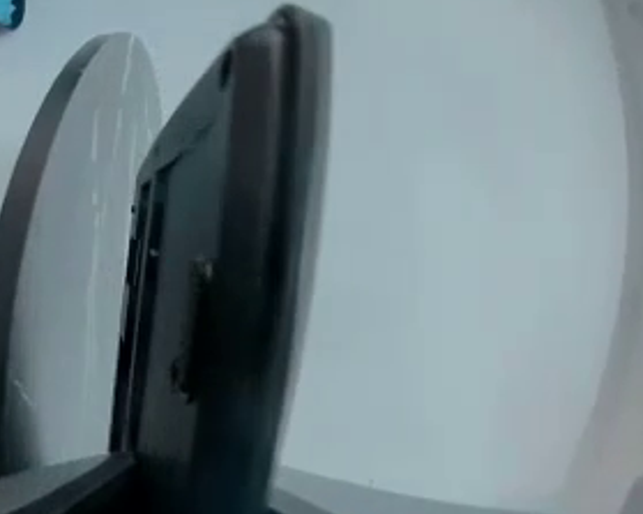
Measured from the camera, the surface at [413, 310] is 1.066 meters away.
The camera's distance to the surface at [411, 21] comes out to 1.019 meters.
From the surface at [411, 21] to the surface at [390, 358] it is 0.976 meters.
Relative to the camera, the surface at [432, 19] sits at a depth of 1.045 meters.
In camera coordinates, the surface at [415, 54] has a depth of 1.026 meters.
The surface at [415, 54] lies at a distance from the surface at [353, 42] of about 0.195 meters.
